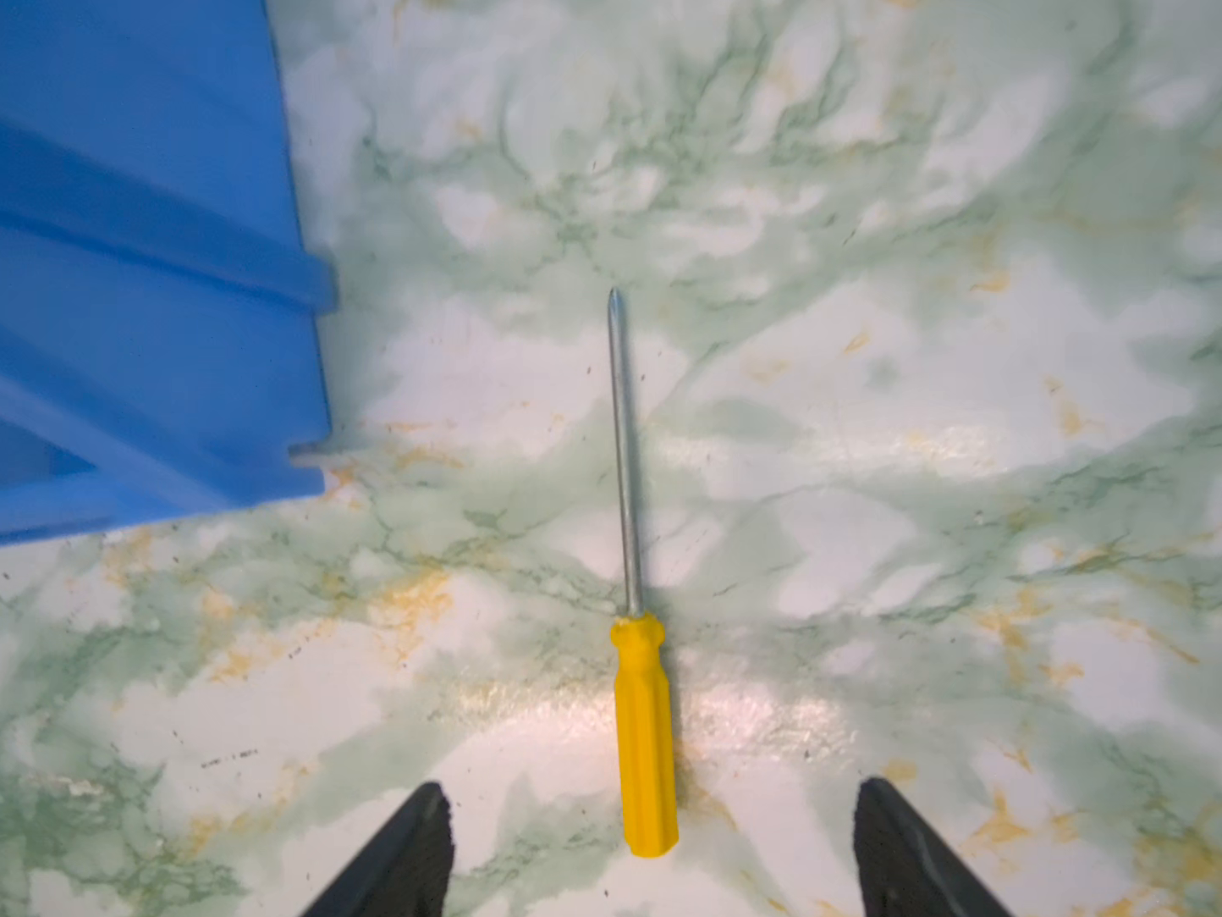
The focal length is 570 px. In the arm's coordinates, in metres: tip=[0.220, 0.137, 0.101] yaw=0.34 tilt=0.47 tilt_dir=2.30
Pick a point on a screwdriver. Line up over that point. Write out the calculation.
Screwdriver: pixel (635, 633)
Where the gripper would land: (680, 639)
Offset right in the picture ≈ -0.013 m
Offset up in the picture ≈ 0.005 m
Picture right, in the arm's axes = (cos(yaw), sin(yaw)) = (cos(0.34), sin(0.34)) = (0.943, 0.333)
Picture up, in the arm's axes = (-sin(yaw), cos(yaw)) = (-0.333, 0.943)
Move = offset right × picture right + offset up × picture up = -0.013 × (0.943, 0.333) + 0.005 × (-0.333, 0.943) = (-0.014, 0.000) m
Goal = tip + move = (0.220, 0.137) + (-0.014, 0.000) = (0.206, 0.137) m
Distance to move = √((-0.014)² + 0.000²) = 0.014 m
Lined up already (within 0.02 m)? 0.014 < 0.02, so yes
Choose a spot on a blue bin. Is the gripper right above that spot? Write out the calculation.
Blue bin: pixel (59, 287)
Where the gripper would land: (680, 639)
Offset right in the picture ≈ -0.118 m
Offset up in the picture ≈ 0.089 m
Picture right, in the arm's axes = (cos(yaw), sin(yaw)) = (cos(0.34), sin(0.34)) = (0.943, 0.333)
Picture up, in the arm's axes = (-sin(yaw), cos(yaw)) = (-0.333, 0.943)
Move = offset right × picture right + offset up × picture up = -0.118 × (0.943, 0.333) + 0.089 × (-0.333, 0.943) = (-0.141, 0.045) m
Goal = tip + move = (0.220, 0.137) + (-0.141, 0.045) = (0.079, 0.182) m
Distance to move = √((-0.141)² + 0.045²) = 0.148 m
Lined up (within 0.02 m)? 0.148 ≥ 0.02, so no
